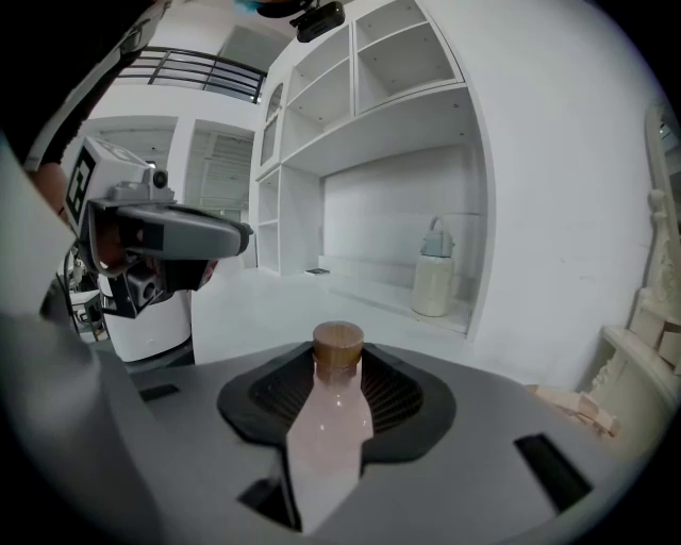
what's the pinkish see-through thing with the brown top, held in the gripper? a bottle
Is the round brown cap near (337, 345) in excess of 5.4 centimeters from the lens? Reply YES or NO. YES.
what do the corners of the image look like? dark, from the fisheye lens
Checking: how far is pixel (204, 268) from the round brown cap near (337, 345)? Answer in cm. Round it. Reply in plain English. It comes to 14 centimeters.
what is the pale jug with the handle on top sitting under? the white shelves
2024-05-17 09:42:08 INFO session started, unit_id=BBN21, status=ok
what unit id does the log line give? BBN21
